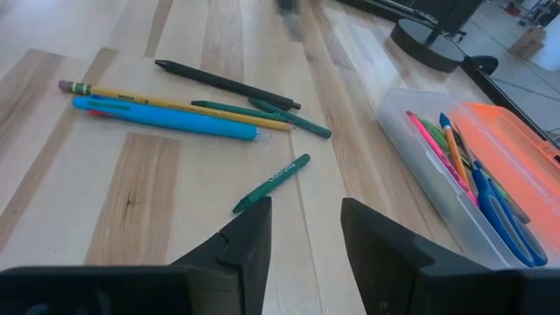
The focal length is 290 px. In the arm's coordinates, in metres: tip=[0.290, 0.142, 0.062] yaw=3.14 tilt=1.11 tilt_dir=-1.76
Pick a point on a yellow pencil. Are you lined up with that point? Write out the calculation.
Yellow pencil: pixel (176, 105)
Spot straight below the gripper: (248, 279)
Offset right in the picture ≈ -0.072 m
Offset up in the picture ≈ 0.131 m
Picture right, in the arm's axes = (cos(yaw), sin(yaw)) = (cos(3.14), sin(3.14)) = (-1.000, 0.002)
Picture up, in the arm's axes = (-sin(yaw), cos(yaw)) = (-0.002, -1.000)
Move = offset right * picture right + offset up * picture up = -0.072 * (-1.000, 0.002) + 0.131 * (-0.002, -1.000) = (0.072, -0.131) m
Target = tip + move = (0.290, 0.142) + (0.072, -0.131) = (0.362, 0.011) m
Length of the move = sqrt(0.072^2 + (-0.131)^2) = 0.149 m
Lined up (within 0.02 m)? 0.149 >= 0.02, so no
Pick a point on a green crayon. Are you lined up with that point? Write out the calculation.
Green crayon: pixel (272, 183)
Spot straight below the gripper: (248, 279)
Offset right in the picture ≈ 0.013 m
Offset up in the picture ≈ 0.072 m
Picture right, in the arm's axes = (cos(yaw), sin(yaw)) = (cos(3.14), sin(3.14)) = (-1.000, 0.002)
Picture up, in the arm's axes = (-sin(yaw), cos(yaw)) = (-0.002, -1.000)
Move = offset right * picture right + offset up * picture up = 0.013 * (-1.000, 0.002) + 0.072 * (-0.002, -1.000) = (-0.013, -0.072) m
Target = tip + move = (0.290, 0.142) + (-0.013, -0.072) = (0.277, 0.070) m
Length of the move = sqrt((-0.013)^2 + (-0.072)^2) = 0.073 m
Lined up (within 0.02 m)? 0.073 >= 0.02, so no
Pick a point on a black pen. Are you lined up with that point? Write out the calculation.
Black pen: pixel (228, 83)
Spot straight below the gripper: (248, 279)
Offset right in the picture ≈ -0.034 m
Offset up in the picture ≈ 0.181 m
Picture right, in the arm's axes = (cos(yaw), sin(yaw)) = (cos(3.14), sin(3.14)) = (-1.000, 0.002)
Picture up, in the arm's axes = (-sin(yaw), cos(yaw)) = (-0.002, -1.000)
Move = offset right * picture right + offset up * picture up = -0.034 * (-1.000, 0.002) + 0.181 * (-0.002, -1.000) = (0.034, -0.181) m
Target = tip + move = (0.290, 0.142) + (0.034, -0.181) = (0.324, -0.039) m
Length of the move = sqrt(0.034^2 + (-0.181)^2) = 0.184 m
Lined up (within 0.02 m)? 0.184 >= 0.02, so no
